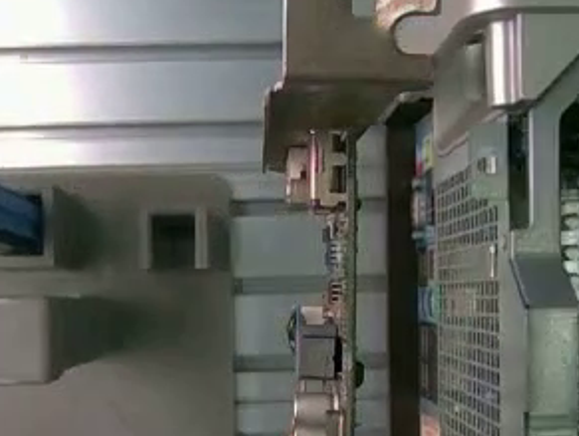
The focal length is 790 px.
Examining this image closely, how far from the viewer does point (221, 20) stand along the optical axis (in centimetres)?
41.2

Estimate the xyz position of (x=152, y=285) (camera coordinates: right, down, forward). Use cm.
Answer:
(-6.9, 3.4, 39.1)

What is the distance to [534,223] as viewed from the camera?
0.252 metres

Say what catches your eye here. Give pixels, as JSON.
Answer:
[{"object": "gpu", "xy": [323, 415]}]

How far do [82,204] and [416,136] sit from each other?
0.550 ft

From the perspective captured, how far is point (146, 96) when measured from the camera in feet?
1.335

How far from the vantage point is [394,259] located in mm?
386

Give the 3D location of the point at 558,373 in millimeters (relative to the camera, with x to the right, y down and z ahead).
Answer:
(81, 47, 233)

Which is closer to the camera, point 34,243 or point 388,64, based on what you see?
point 388,64

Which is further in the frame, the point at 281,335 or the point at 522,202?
the point at 281,335

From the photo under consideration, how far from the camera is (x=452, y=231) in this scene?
0.325 metres

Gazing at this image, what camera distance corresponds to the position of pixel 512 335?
0.808 feet

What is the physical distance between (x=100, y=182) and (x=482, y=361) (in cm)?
21.3

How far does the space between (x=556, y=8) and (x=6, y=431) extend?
309mm

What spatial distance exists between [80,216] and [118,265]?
0.102 feet

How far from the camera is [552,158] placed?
256 millimetres

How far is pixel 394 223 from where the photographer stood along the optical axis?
388 mm

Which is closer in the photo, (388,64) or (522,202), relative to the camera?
(388,64)
